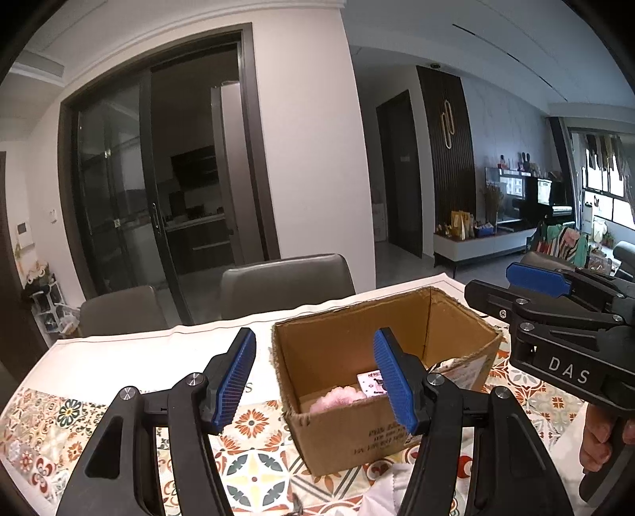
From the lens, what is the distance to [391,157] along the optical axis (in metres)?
2.997

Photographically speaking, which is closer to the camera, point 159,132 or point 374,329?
point 374,329

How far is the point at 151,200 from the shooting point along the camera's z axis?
121.6 centimetres

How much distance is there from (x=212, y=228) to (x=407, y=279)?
250.9 cm

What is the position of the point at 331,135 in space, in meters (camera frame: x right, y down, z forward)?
(0.093, -0.754, 1.225)

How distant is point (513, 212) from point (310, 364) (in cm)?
355.6

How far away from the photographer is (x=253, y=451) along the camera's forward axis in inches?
10.04

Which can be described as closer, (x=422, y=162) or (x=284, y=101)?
(x=284, y=101)

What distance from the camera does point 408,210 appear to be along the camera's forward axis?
290.8 cm

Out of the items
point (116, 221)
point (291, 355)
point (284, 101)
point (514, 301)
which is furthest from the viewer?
point (116, 221)

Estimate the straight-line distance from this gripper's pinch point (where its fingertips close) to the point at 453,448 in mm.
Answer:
95

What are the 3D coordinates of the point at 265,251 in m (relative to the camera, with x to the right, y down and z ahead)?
(-0.289, -0.108, 1.422)

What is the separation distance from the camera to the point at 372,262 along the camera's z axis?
5.025 ft

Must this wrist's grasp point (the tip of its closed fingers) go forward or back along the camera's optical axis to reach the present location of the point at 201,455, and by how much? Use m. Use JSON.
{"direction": "back", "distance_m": 0.086}

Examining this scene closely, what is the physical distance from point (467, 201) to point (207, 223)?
3.279 metres

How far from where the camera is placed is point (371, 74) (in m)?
2.167

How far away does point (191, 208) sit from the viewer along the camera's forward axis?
122.80 inches

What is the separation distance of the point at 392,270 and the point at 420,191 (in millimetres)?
989

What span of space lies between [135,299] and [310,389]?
0.597 meters

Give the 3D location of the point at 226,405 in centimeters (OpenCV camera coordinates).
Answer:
(-3.2, 4.8, 7.3)

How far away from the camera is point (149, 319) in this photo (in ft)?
1.934

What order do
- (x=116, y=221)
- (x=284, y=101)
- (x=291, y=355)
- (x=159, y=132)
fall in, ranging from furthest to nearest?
(x=159, y=132), (x=116, y=221), (x=284, y=101), (x=291, y=355)

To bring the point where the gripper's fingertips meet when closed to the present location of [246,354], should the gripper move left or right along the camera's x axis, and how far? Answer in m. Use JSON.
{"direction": "left", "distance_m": 0.031}

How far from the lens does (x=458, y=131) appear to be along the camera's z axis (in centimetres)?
203.1

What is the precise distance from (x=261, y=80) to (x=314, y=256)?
112.0 centimetres

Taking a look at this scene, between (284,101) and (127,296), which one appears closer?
(127,296)

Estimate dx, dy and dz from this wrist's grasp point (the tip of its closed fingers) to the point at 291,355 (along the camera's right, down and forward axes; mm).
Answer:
(-30, 78, 177)
